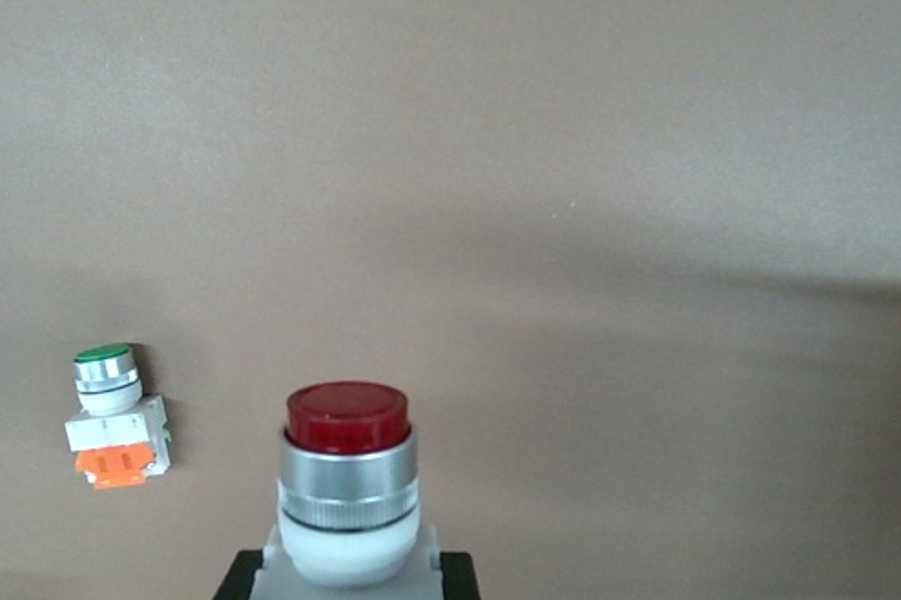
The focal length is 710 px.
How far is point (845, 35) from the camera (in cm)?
31.4
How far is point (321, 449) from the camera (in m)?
0.128
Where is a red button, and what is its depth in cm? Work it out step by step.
Pixel: (347, 414)
Endpoints: (289, 417), (407, 417)
Span in the image = 407 - 289 = 118 px
Real span ≈ 2.2 cm
Depth = focal length · real span / span in the image = 710 · 2.2 / 118 = 13.2 cm
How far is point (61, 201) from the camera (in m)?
0.323
